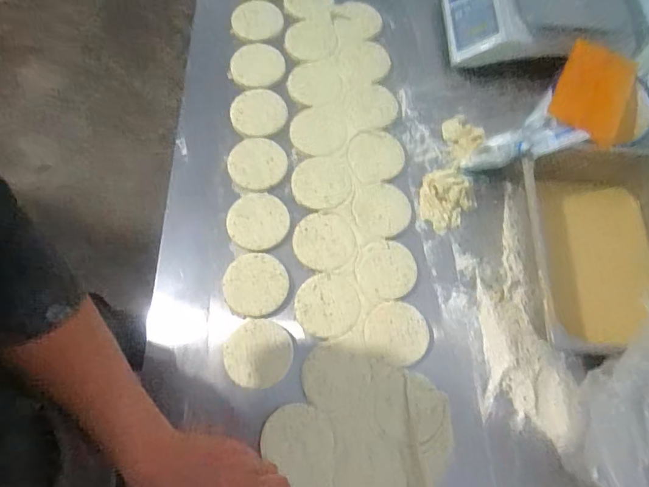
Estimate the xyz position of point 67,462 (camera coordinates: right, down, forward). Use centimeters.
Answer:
(-22.1, 18.9, 39.3)

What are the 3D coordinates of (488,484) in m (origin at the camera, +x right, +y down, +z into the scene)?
(0.230, 0.338, 0.639)

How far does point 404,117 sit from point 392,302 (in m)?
0.355

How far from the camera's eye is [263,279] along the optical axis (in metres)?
0.711

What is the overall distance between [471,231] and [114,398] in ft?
1.895

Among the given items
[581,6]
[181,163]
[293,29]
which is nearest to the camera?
[181,163]

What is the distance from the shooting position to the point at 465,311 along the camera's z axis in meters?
0.720

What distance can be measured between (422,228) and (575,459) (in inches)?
15.66

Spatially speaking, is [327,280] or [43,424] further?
[327,280]

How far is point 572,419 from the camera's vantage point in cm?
66.4

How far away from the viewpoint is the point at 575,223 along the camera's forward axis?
851mm

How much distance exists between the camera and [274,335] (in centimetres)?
69.1

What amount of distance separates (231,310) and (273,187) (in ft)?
0.690

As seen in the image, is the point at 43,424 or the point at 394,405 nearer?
the point at 43,424

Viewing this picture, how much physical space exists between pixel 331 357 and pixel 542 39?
865mm

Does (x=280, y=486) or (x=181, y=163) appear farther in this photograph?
(x=181, y=163)

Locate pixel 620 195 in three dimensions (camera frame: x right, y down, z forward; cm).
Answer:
(50.9, -8.2, 78.4)

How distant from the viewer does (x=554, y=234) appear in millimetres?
885

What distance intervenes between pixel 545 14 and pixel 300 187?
700mm

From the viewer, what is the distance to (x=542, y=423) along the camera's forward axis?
2.163 feet

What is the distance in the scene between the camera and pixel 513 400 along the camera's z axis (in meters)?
0.675

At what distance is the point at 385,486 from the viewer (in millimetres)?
610

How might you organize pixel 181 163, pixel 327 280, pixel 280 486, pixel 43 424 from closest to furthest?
1. pixel 43 424
2. pixel 280 486
3. pixel 327 280
4. pixel 181 163
